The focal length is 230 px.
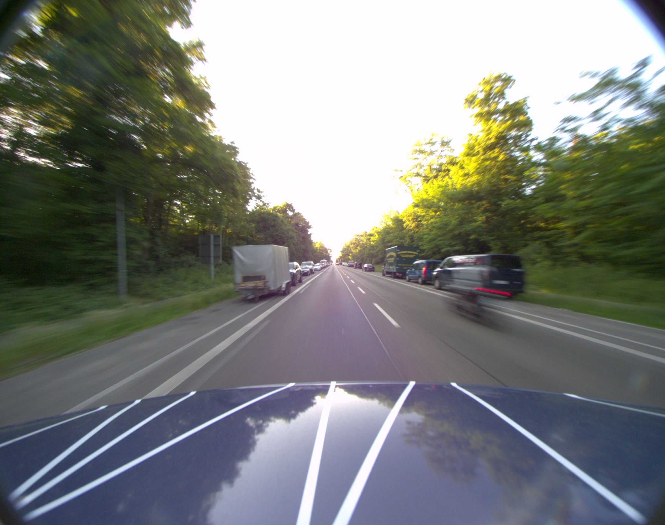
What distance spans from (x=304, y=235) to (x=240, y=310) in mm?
58445

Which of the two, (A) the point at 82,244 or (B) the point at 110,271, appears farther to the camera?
(B) the point at 110,271

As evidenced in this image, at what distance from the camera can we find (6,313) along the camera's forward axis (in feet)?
23.5

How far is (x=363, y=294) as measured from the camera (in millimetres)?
11878

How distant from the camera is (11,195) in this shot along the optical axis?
327 inches

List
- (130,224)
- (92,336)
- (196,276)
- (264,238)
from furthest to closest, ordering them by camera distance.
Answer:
(264,238) → (196,276) → (130,224) → (92,336)

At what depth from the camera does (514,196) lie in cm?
2309

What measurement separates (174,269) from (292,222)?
46618 millimetres

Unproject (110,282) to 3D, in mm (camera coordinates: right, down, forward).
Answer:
(-10567, 802, 11047)

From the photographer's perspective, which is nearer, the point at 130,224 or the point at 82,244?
the point at 82,244

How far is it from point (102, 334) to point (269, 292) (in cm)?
522

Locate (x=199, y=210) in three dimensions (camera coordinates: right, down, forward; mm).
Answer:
(-7669, -3135, 13297)

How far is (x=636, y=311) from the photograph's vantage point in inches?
103

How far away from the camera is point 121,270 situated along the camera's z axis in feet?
34.2

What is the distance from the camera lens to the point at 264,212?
3855cm

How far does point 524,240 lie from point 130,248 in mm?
26995

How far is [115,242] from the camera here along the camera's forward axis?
1060 cm

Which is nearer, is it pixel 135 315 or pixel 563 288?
pixel 135 315

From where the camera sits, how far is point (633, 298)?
2663 mm

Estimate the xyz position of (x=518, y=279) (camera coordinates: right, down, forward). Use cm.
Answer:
(753, 59, 952)

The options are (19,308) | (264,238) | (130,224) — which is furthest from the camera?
(264,238)

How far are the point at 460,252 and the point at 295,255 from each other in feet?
132

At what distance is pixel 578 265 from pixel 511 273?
9.68 meters
